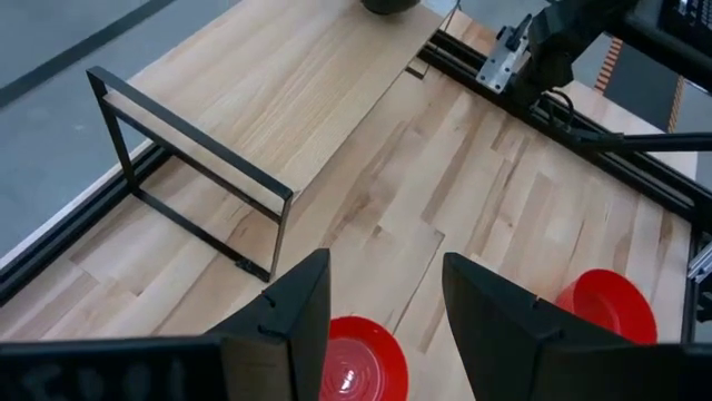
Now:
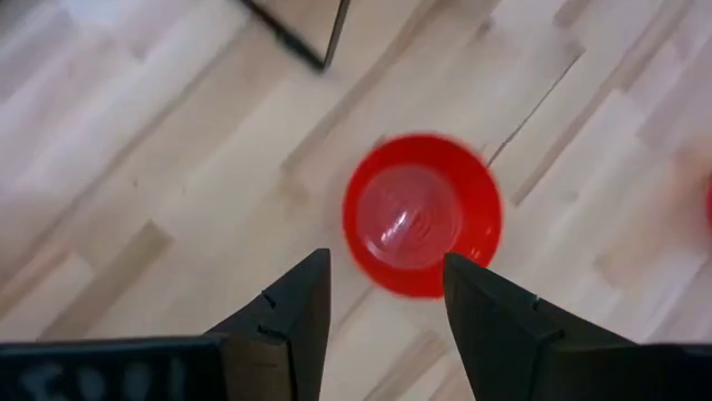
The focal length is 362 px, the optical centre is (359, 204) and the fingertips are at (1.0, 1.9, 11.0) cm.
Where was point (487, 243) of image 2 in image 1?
[401, 391]
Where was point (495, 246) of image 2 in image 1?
[406, 393]
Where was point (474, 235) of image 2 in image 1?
[394, 386]
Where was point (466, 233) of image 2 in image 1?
[388, 384]
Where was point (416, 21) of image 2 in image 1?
[329, 235]
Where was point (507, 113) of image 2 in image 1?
[402, 287]
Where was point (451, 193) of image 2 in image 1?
[374, 355]
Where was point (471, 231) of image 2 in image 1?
[390, 383]
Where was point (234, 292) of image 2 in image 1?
out of view
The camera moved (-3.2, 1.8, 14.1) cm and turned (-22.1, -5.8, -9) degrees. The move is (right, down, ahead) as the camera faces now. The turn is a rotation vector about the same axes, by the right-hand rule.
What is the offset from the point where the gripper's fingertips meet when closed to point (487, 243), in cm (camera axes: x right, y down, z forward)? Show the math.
In image 1: (401, 391)
Lens distortion: small
Without the rotation = (401, 391) rotated by (22.1, 5.8, 9) degrees = (415, 245)
Shift in x = 415 − 487 = -72 px
Pixels from centre = 415 − 359 = 56 px
Depth = (focal length × move right − pixels from centre × move ahead) / shift = (362 × (-3.2) − 56 × 14.1) / (-72) = (-1158.4 − 789.6) / (-72) = -1948 / (-72) = 27.1 cm
Right of the camera = (x − centre x) × depth / focal length = (487 − 359) × 27.1 / 362 = 9.6 cm
Down from the camera = (y − centre y) × depth / focal length = (243 − 204) × 27.1 / 362 = 2.9 cm
Offset = (right, down, depth) − fingertips = (9.6, 2.9, 27.1) − (1.0, 1.9, 11.0) = (8.6, 1.0, 16.1) cm
Between the fingers? no
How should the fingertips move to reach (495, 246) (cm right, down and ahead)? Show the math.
In image 1: (406, 393)
Lens distortion: small
Without the rotation = (406, 393) rotated by (22.1, 5.8, 9) degrees = (420, 247)
Shift in x = 420 − 495 = -75 px
Pixels from centre = 420 − 359 = 61 px
Depth = (focal length × move right − pixels from centre × move ahead) / shift = (362 × (-3.2) − 61 × 14.1) / (-75) = (-1158.4 − 860.1) / (-75) = -2018.5 / (-75) = 26.9 cm
Right of the camera = (x − centre x) × depth / focal length = (495 − 359) × 26.9 / 362 = 10.1 cm
Down from the camera = (y − centre y) × depth / focal length = (246 − 204) × 26.9 / 362 = 3.1 cm
Offset = (right, down, depth) − fingertips = (10.1, 3.1, 26.9) − (1.0, 1.9, 11.0) = (9.1, 1.2, 15.9) cm
Between the fingers? no
